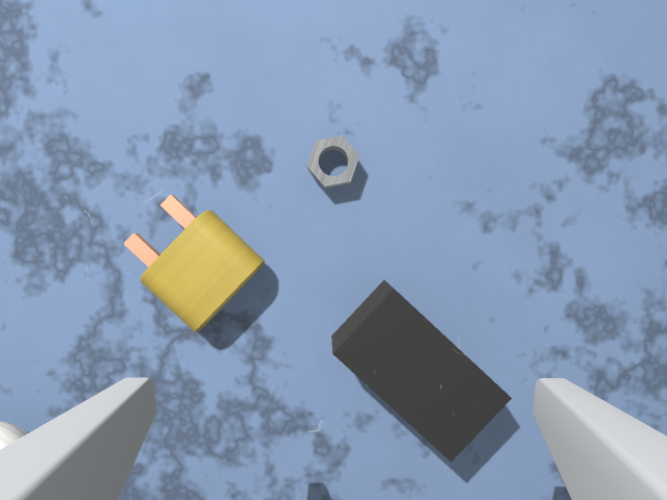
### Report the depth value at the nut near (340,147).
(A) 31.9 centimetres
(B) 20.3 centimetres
(B) 20.3 centimetres

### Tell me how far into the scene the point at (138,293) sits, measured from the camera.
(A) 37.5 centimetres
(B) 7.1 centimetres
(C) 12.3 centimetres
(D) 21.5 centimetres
(D) 21.5 centimetres

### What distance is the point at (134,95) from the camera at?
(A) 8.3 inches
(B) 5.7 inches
(A) 8.3 inches

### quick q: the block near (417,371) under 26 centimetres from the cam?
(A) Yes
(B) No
(A) Yes

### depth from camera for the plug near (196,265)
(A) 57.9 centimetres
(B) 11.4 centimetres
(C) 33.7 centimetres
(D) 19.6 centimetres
(D) 19.6 centimetres

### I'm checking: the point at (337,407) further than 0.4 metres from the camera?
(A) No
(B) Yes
(A) No

